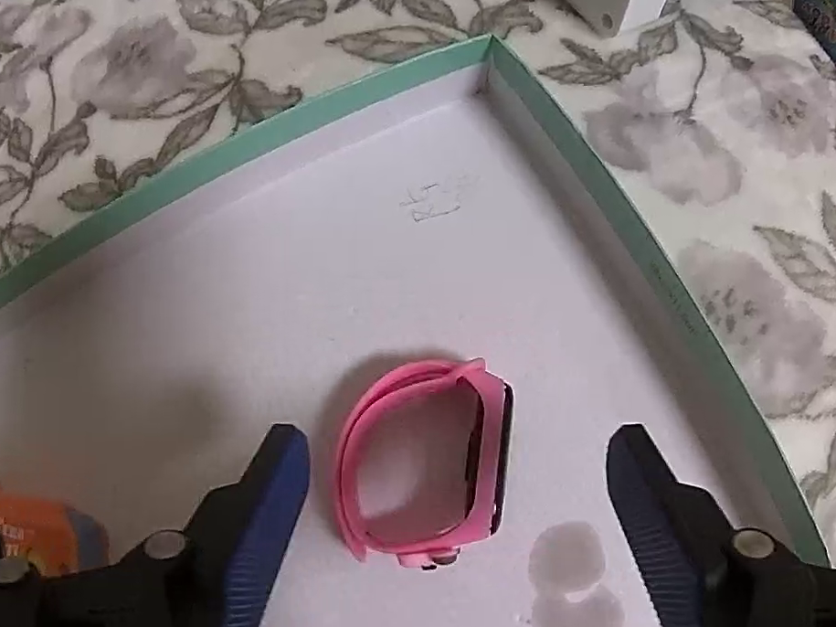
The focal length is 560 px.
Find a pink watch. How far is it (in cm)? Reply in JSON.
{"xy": [428, 377], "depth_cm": 16.5}
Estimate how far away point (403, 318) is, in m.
0.185
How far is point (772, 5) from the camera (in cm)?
24.6
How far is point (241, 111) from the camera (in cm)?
21.6
